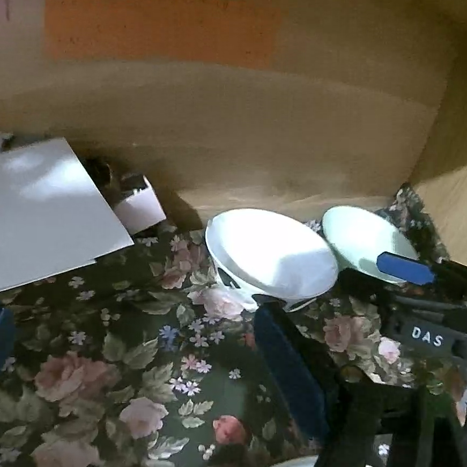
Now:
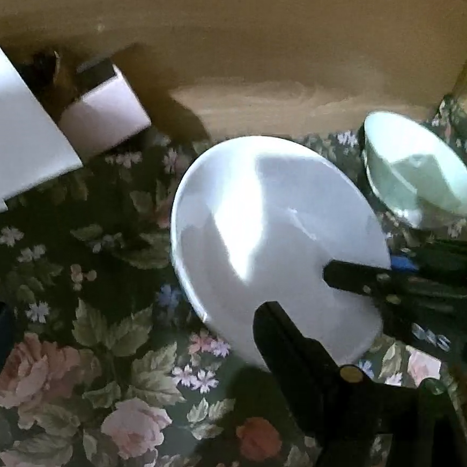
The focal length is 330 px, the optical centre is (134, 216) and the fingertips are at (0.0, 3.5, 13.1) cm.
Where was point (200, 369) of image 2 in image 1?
[188, 380]
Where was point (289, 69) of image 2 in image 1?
[267, 175]
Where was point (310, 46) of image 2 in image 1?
[284, 159]
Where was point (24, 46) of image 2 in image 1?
[83, 151]
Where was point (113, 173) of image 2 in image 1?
[140, 249]
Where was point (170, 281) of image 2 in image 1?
[170, 323]
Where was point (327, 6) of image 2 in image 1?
[299, 128]
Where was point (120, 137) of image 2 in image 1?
[145, 225]
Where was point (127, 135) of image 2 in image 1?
[149, 225]
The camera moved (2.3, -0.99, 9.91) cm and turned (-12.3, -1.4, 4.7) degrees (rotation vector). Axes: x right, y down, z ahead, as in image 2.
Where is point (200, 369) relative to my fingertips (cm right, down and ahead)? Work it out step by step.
Match in image 1: (188, 380)
Lens distortion: too large to triangulate
Estimated depth ≈ 16.9 cm
Right of the camera ≈ 3.7 cm
Down from the camera ≈ 8.6 cm
Offset = (right, down, depth) - fingertips = (3.7, 8.6, 16.9) - (0.0, 3.5, 13.1) = (3.7, 5.1, 3.8) cm
Would the fingertips close on that exact spot? no
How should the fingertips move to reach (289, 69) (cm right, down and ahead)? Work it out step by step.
Match in image 1: (267, 175)
Lens distortion: too large to triangulate
Estimated depth ≈ 23.7 cm
Right of the camera ≈ 13.1 cm
Down from the camera ≈ -12.4 cm
Offset = (right, down, depth) - fingertips = (13.1, -12.4, 23.7) - (0.0, 3.5, 13.1) = (13.1, -15.9, 10.6) cm
Would the fingertips close on that exact spot? no
